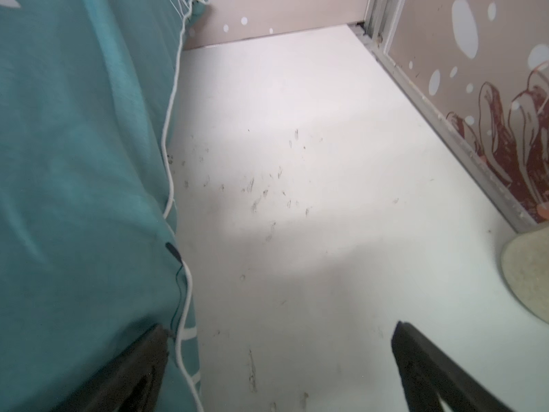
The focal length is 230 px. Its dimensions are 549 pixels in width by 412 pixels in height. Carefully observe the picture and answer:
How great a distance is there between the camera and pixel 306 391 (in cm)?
13.9

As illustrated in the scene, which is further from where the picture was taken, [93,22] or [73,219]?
[93,22]

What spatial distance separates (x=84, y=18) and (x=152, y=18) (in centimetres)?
8.3

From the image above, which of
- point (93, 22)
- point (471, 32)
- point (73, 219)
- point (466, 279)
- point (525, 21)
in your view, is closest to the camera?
point (73, 219)

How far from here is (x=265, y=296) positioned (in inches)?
6.52

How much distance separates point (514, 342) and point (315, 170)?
7.14 inches

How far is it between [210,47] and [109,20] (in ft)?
0.781

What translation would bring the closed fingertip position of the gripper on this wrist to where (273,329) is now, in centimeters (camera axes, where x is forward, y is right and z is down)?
(6.0, -0.4, 2.7)

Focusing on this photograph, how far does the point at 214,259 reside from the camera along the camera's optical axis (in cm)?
18.0

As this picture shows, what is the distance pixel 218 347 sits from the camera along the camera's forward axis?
0.151 metres

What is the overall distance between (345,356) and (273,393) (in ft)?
0.159

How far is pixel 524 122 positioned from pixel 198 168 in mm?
341

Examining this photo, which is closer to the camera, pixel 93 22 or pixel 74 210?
pixel 74 210

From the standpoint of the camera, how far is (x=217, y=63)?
319 millimetres

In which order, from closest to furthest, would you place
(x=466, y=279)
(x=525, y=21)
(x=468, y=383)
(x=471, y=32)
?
(x=468, y=383) → (x=466, y=279) → (x=525, y=21) → (x=471, y=32)

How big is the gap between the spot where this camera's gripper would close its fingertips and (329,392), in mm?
75

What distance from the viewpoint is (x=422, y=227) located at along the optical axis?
189mm

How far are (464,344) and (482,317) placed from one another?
0.080ft

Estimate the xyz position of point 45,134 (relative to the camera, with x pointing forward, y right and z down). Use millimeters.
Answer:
(88, -85, -25)

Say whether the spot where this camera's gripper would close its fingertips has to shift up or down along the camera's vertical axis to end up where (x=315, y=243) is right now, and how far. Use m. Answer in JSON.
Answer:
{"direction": "up", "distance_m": 0.022}

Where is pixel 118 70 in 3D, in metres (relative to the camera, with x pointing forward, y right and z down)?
(0.134, -0.089, -0.072)

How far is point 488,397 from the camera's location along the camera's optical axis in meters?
0.060

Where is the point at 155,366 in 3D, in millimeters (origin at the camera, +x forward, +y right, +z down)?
(89, -45, 56)

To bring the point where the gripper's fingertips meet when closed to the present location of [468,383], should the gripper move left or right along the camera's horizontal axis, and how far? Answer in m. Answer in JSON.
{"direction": "right", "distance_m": 0.052}

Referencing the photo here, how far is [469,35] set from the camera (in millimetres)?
270

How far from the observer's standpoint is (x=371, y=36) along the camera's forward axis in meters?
0.385

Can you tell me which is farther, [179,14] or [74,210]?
[179,14]
